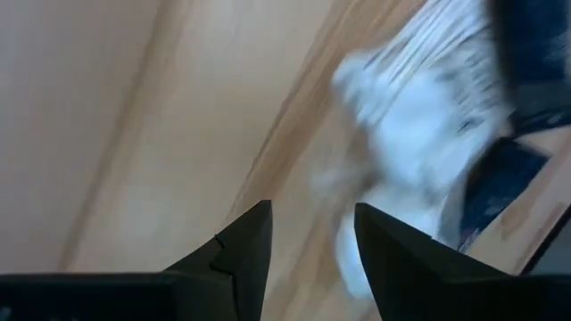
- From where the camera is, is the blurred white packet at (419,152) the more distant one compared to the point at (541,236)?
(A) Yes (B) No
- (B)
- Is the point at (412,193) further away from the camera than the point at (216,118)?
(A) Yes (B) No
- (A)
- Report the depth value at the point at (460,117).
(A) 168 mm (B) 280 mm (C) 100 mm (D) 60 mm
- (A)
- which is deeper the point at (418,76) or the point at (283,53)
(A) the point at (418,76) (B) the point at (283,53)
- (A)
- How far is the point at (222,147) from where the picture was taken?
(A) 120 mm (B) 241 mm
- (A)
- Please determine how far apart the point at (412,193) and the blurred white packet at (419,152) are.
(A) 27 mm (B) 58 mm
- (A)
